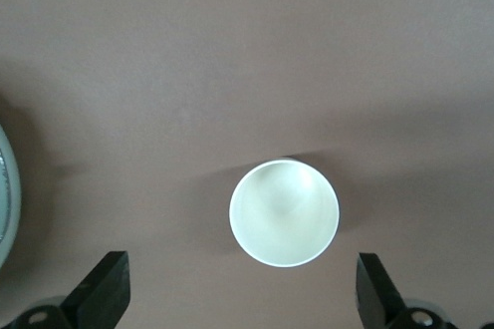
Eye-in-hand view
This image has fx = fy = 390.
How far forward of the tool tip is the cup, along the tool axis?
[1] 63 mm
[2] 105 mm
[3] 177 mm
3
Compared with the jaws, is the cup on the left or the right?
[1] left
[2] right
2
